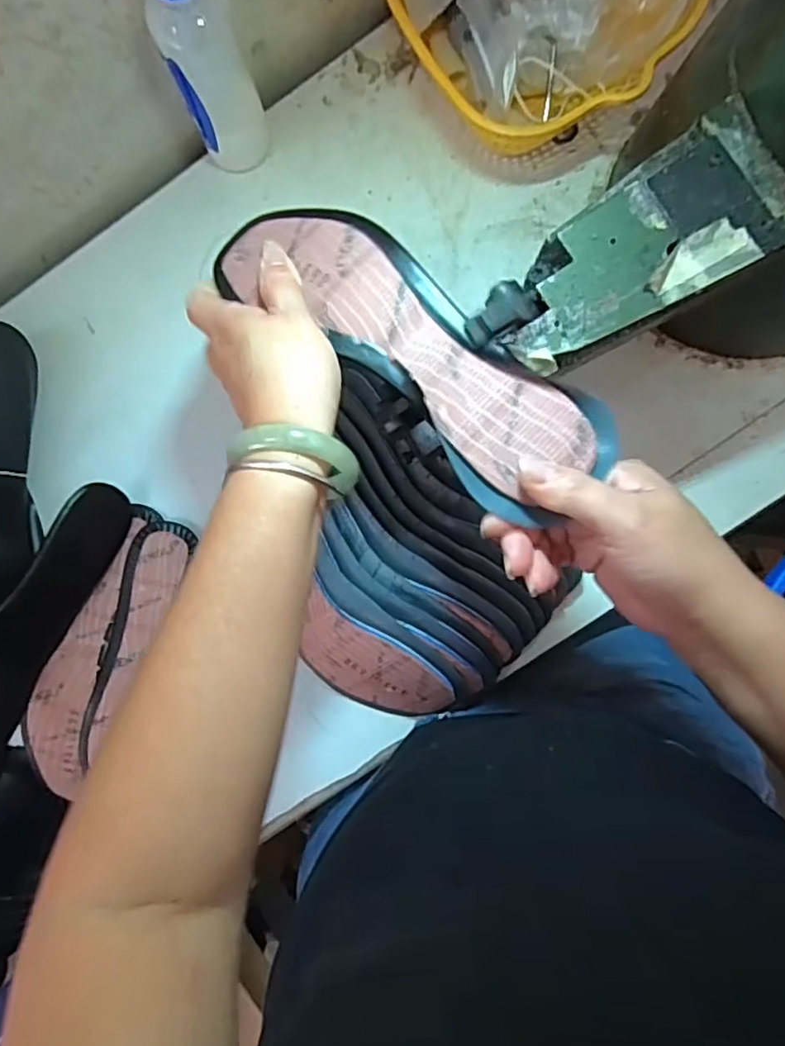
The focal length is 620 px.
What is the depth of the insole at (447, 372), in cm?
34.7
